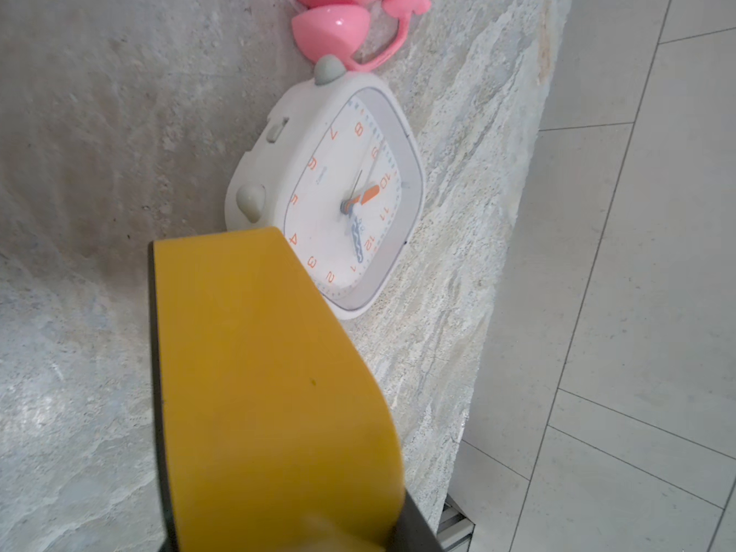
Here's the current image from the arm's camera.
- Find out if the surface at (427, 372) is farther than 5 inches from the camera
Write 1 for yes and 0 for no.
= 1
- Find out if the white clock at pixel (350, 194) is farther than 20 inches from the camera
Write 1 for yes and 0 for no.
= 0
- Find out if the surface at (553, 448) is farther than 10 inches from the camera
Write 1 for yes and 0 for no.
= 1
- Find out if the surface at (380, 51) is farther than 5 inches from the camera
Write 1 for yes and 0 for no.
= 1
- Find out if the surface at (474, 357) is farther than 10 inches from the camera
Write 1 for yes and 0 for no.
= 1
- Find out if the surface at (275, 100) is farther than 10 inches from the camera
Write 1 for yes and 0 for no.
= 0
